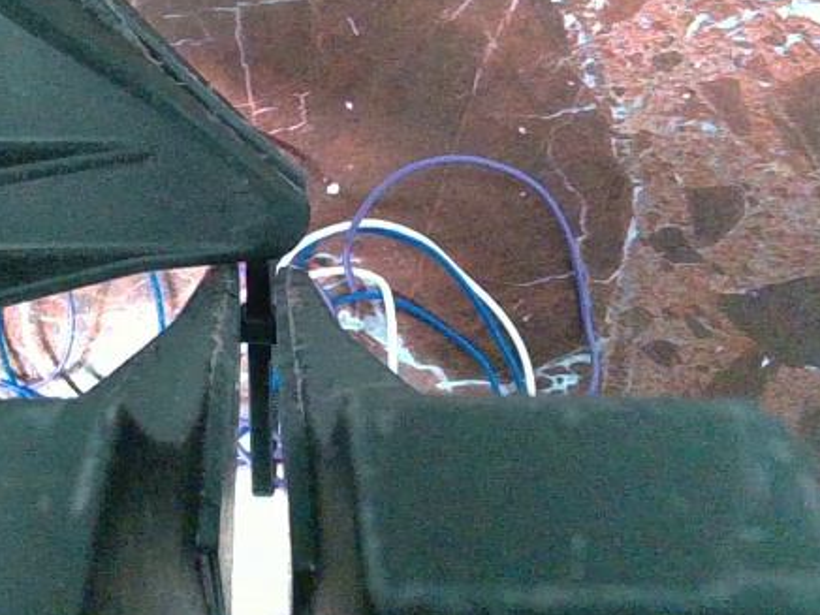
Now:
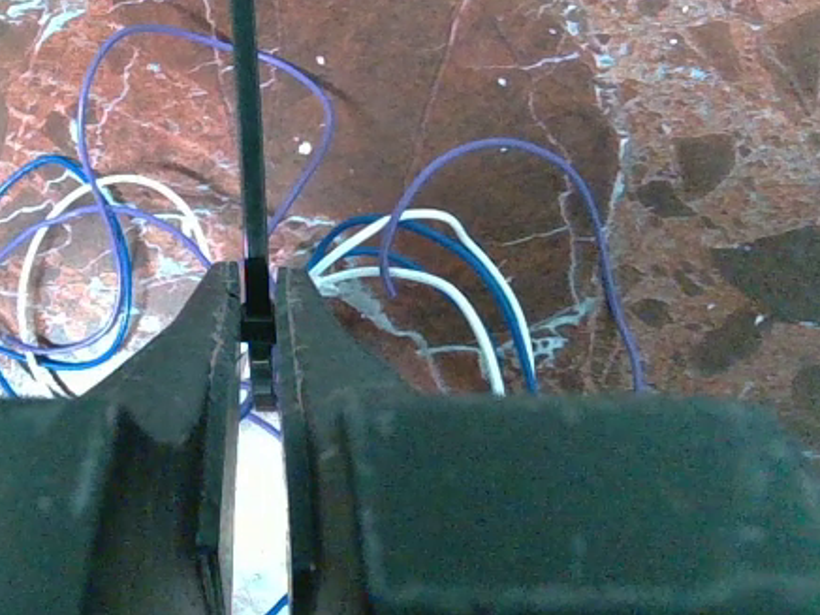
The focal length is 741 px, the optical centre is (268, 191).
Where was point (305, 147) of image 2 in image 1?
[333, 188]
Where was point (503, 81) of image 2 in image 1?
[523, 130]
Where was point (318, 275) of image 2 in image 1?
[343, 311]
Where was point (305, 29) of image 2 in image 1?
[335, 75]
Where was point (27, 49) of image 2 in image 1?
hidden
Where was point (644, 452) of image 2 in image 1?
on the gripper
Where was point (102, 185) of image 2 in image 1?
hidden
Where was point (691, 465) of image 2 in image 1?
on the gripper
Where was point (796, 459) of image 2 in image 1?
on the gripper
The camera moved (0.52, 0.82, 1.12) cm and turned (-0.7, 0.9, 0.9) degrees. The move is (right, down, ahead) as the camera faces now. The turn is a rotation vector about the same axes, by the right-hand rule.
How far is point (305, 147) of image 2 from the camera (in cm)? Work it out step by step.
Match in image 1: (333, 188)
Lens distortion: small
With the camera's turn undone = (333, 188) rotated by (0.7, -0.9, -0.9) degrees = (321, 178)
Disparity in y = 178 − 147 = 31 px
Pixels from centre = 178 − 191 = -13 px
Depth = (focal length × move down − pixels from centre × move ahead) / disparity = (741 × 0.82 − (-13) × 1.12) / 31 = (607.62 − (-14.56)) / 31 = 622.18 / 31 = 20.1 cm
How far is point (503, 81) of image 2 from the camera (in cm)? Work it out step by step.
Match in image 1: (523, 130)
Lens distortion: small
With the camera's turn undone = (523, 130) rotated by (0.7, -0.9, -0.9) degrees = (509, 117)
Disparity in y = 117 − 81 = 36 px
Pixels from centre = 117 − 191 = -74 px
Depth = (focal length × move down − pixels from centre × move ahead) / disparity = (741 × 0.82 − (-74) × 1.12) / 36 = (607.62 − (-82.88)) / 36 = 690.5 / 36 = 19.2 cm
